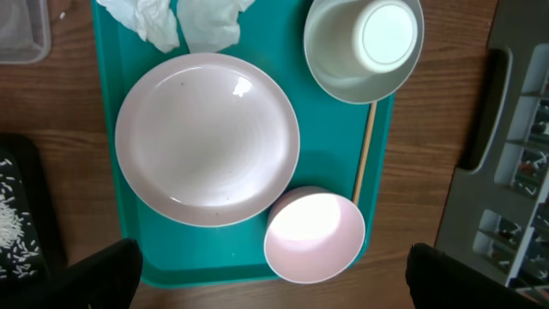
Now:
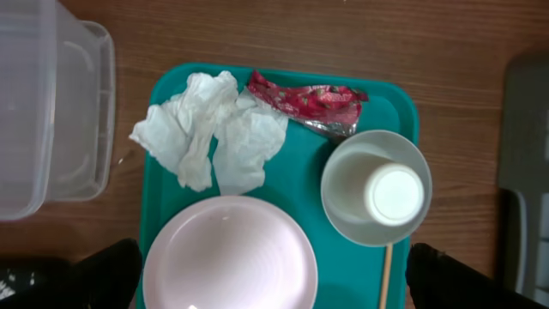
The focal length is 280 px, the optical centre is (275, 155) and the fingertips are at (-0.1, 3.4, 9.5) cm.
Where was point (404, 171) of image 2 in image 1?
[397, 5]
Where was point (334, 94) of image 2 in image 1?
out of view
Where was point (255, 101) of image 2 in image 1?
out of view
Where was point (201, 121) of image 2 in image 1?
out of view
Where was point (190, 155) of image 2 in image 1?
[147, 3]
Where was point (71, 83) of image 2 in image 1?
out of view
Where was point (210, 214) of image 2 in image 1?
[181, 78]
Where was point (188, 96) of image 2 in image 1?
out of view
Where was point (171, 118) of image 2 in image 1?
out of view
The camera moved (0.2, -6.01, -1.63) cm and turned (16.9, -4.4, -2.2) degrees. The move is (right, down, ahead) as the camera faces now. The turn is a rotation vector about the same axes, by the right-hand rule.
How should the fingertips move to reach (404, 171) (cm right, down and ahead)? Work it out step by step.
Same point in image 1: (397, 5)
Lens distortion: small
Without the rotation = (397, 5) rotated by (-16.9, 4.4, 2.2) degrees = (413, 101)
Parallax in y = 101 - 171 = -70 px
Pixels from centre = 101 - 155 = -54 px
Depth = (focal length * move down - pixels from centre * move ahead) / parallax = (280 * (-6.01) - (-54) * (-1.63)) / (-70) = (-1682.8 - 88.02) / (-70) = -1770.82 / (-70) = 25.3 cm
Right of the camera: about 11.8 cm
Down from the camera: about 1.5 cm
From the fingertips = (right, down, depth) - fingertips = (11.8, 1.5, 25.3) - (-0.1, 3.4, 9.5) = (11.9, -1.9, 15.8) cm
Between the fingers? no
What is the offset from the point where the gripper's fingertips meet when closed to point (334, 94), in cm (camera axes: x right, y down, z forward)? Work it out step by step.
Same point in image 1: out of view, so can't triangulate
Estimated depth: about 31.2 cm
Right of the camera = (x - centre x) * depth / focal length = (334 - 275) * 31.2 / 280 = 6.6 cm
Down from the camera = (y - centre y) * depth / focal length = (94 - 155) * 31.2 / 280 = -6.8 cm
From the fingertips = (right, down, depth) - fingertips = (6.6, -6.8, 31.2) - (-0.1, 3.4, 9.5) = (6.7, -10.2, 21.7) cm
Between the fingers? no
